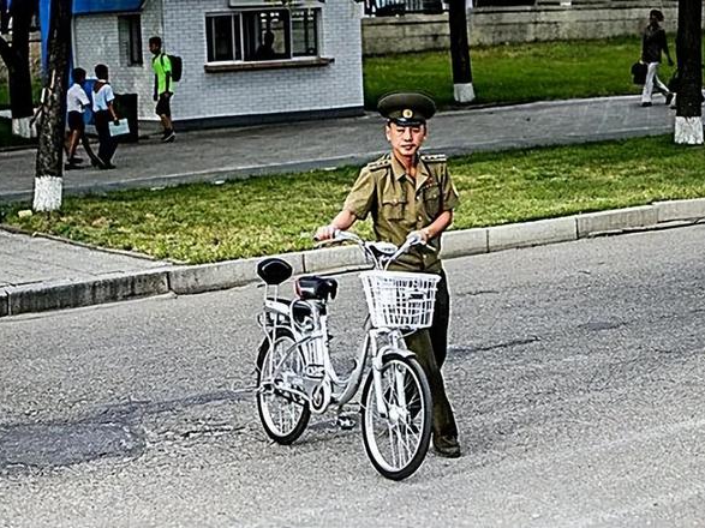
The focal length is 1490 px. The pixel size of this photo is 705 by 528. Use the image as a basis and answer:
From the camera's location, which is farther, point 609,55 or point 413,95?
point 609,55

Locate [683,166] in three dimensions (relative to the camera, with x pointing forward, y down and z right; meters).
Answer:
(18.18, -1.19, 4.04)

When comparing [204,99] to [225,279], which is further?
[204,99]

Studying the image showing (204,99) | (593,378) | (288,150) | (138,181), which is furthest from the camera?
(204,99)

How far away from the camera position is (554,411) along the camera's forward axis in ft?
25.5

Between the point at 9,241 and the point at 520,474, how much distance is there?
861 cm

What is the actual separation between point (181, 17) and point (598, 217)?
14.4 m

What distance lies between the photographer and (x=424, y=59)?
3791 centimetres

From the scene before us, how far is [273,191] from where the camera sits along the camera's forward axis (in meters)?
17.1

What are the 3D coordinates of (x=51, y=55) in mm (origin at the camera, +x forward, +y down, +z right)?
(16168, -2262, -3272)

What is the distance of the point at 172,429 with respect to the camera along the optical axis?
7581 millimetres

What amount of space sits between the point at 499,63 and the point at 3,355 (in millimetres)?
28960

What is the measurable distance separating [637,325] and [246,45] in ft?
63.3

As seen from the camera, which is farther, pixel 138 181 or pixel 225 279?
pixel 138 181

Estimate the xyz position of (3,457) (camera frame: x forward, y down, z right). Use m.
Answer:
(7.13, 0.93, -1.67)

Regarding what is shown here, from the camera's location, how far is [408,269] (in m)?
6.81

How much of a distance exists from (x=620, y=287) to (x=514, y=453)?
471 cm

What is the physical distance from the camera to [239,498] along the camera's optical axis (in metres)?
6.38

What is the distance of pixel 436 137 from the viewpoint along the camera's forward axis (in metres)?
23.8

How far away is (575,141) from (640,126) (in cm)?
274

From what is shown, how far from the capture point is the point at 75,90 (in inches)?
803

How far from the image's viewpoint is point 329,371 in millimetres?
6894

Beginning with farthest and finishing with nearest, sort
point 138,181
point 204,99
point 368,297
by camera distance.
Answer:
1. point 204,99
2. point 138,181
3. point 368,297
